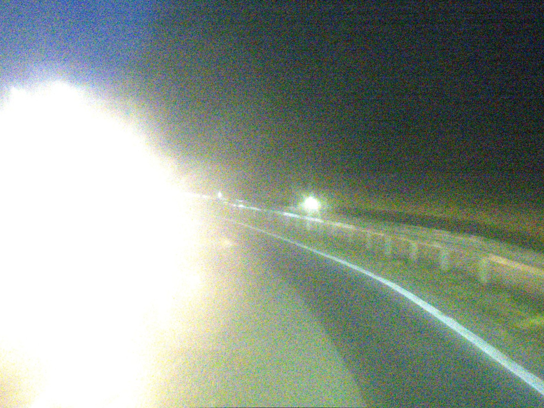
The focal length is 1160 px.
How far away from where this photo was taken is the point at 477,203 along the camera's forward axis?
2468 centimetres

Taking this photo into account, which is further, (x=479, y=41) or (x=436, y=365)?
(x=479, y=41)

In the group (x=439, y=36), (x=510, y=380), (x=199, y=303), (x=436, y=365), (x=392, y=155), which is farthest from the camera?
(x=392, y=155)

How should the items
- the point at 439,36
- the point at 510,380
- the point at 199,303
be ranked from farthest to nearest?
the point at 439,36, the point at 199,303, the point at 510,380

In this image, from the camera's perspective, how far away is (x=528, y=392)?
906 centimetres

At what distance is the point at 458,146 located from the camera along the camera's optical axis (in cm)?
3224

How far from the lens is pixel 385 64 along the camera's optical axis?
40.1 m

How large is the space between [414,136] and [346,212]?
3506mm

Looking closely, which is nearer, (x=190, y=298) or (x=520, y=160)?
(x=190, y=298)

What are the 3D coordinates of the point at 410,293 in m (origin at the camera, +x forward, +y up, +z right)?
(16.65, -1.28, 1.98)

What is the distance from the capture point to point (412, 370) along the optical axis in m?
9.88

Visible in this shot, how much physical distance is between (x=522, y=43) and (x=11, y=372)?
19105 millimetres

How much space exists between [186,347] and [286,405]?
3.19m

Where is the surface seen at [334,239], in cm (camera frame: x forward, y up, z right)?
(2932, -88, 157)

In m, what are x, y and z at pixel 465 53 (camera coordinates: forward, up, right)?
(30.54, 3.92, 5.08)

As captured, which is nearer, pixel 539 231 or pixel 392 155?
pixel 539 231

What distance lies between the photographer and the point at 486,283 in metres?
18.7

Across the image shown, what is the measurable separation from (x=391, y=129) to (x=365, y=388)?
99.5 feet

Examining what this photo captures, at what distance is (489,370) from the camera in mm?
10071

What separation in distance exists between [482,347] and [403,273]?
8.42 metres

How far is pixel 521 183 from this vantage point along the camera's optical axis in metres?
23.6

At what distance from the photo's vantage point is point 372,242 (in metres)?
28.4

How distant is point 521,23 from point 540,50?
41.3 inches
